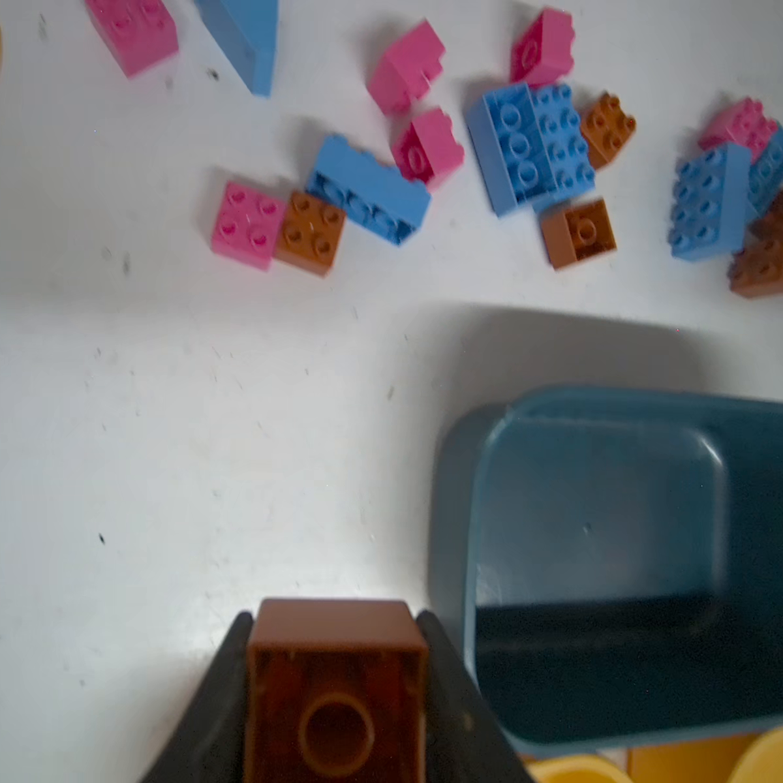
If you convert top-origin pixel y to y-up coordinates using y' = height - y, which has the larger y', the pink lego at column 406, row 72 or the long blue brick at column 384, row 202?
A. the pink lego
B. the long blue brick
A
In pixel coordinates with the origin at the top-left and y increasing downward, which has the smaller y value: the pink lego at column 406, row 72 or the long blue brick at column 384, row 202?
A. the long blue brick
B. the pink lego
B
